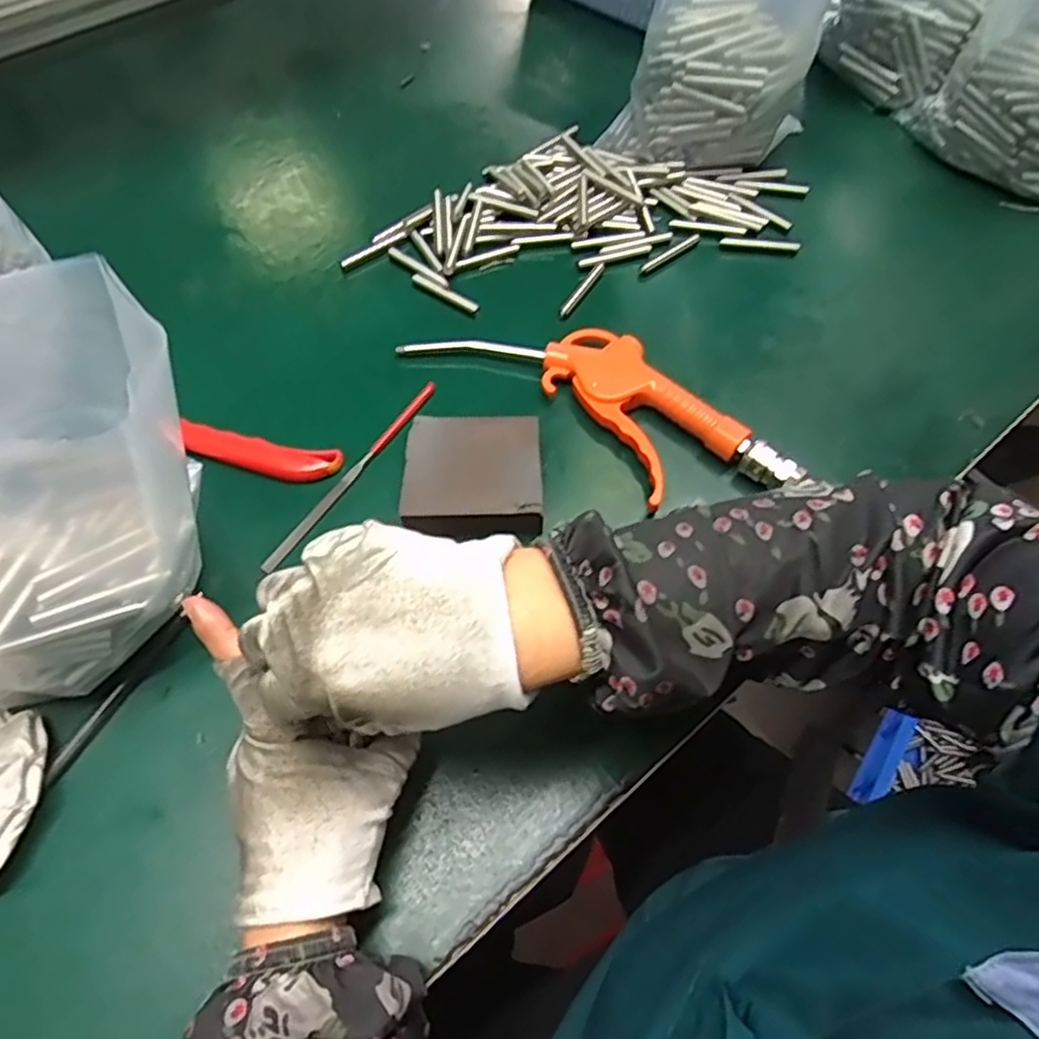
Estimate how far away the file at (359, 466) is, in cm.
42.4
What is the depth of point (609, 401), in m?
0.425
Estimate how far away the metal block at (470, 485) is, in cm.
40.4
